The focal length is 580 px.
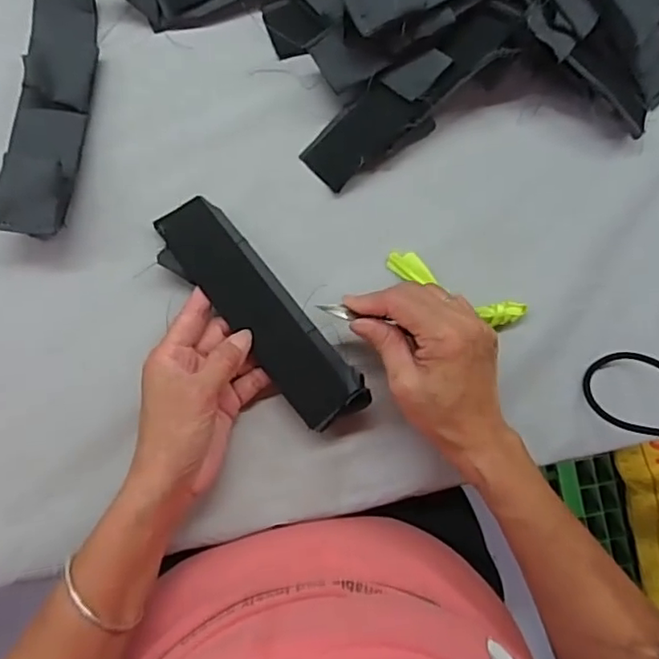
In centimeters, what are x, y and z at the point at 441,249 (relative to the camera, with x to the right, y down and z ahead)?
(8.9, -6.5, 46.0)

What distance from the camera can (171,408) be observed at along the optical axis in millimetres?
350

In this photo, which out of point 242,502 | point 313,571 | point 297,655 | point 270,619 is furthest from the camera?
point 242,502

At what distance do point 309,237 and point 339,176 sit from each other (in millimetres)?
53

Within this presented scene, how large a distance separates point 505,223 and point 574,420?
163mm

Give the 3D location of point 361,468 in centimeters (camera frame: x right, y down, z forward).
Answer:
(2.3, 10.0, 42.5)

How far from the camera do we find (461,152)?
0.461 m

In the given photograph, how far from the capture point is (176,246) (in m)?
0.406

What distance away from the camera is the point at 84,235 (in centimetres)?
41.4

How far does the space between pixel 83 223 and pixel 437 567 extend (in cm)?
35.0

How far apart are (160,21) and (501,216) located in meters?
0.303

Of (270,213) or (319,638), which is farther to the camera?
(270,213)

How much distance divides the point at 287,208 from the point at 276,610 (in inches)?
10.62

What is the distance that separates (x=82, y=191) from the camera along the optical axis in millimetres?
415

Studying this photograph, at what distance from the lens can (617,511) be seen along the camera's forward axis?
1.038m

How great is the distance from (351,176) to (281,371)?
159 mm

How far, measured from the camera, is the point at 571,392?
0.447m

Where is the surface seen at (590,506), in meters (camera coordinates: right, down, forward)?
(0.472, 0.318, 1.054)

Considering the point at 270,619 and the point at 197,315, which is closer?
the point at 270,619

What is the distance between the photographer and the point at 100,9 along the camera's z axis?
418 millimetres

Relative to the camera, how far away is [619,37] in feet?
1.427

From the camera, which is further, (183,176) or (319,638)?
(183,176)

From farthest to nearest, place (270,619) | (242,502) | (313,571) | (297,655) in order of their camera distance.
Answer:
(242,502) → (313,571) → (270,619) → (297,655)
